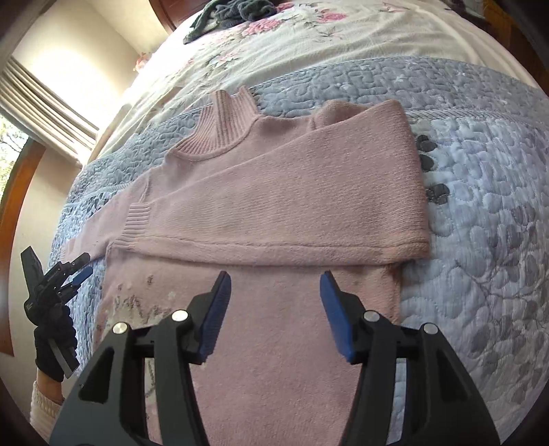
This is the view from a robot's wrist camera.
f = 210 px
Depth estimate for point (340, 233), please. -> 6.5 inches
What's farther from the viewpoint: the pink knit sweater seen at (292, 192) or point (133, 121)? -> Point (133, 121)
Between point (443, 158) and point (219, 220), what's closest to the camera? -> Point (443, 158)
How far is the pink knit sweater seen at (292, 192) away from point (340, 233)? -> 2.6 inches
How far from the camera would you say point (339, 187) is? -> 6.9 inches
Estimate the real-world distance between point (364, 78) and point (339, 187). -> 7.9 inches
